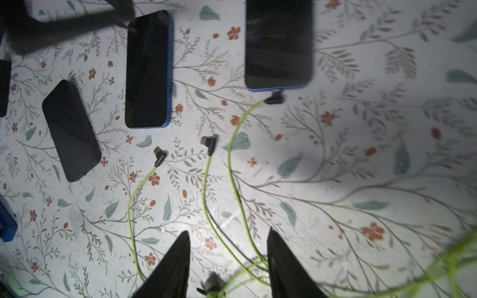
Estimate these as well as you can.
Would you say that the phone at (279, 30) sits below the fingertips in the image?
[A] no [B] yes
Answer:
[A] no
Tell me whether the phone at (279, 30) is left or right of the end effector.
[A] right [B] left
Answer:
[A] right
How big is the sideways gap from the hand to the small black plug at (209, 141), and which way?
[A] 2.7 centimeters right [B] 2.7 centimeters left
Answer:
[B] 2.7 centimeters left
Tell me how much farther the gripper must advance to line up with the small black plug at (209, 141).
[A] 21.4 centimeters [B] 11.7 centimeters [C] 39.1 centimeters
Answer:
[B] 11.7 centimeters
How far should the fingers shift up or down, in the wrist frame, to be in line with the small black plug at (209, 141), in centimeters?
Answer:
0.5 centimeters up.
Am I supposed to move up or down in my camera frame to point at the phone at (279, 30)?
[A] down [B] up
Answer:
[B] up
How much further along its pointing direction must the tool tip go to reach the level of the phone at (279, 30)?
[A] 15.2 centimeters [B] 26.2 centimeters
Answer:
[A] 15.2 centimeters
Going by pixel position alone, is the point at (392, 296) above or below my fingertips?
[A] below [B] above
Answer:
[A] below
